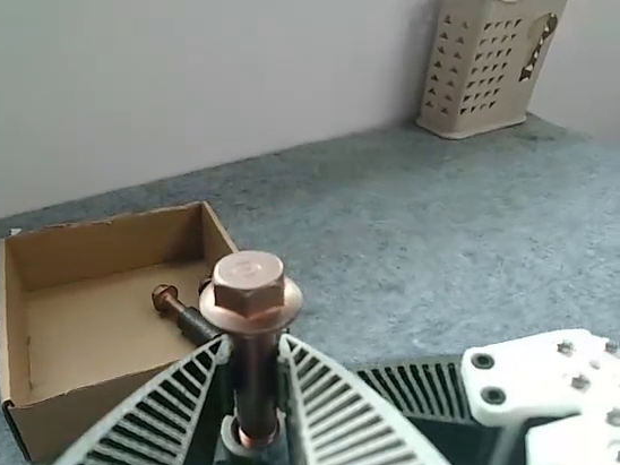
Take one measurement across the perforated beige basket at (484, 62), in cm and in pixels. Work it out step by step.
Real size: about 12.8 cm
Edges: (431, 53), (537, 75)
Size in the image = sqrt((537 - 431)^2 + (75 - 53)^2) = 108 px
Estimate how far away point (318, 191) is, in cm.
51.8
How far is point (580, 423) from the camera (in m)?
0.11
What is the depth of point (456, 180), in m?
0.54
